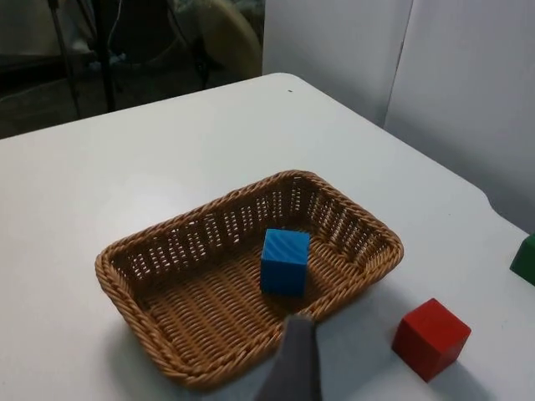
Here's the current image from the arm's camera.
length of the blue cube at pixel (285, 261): 7.2 centimetres.
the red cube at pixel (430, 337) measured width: 6.8 centimetres.
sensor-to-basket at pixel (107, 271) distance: 50.3 centimetres.
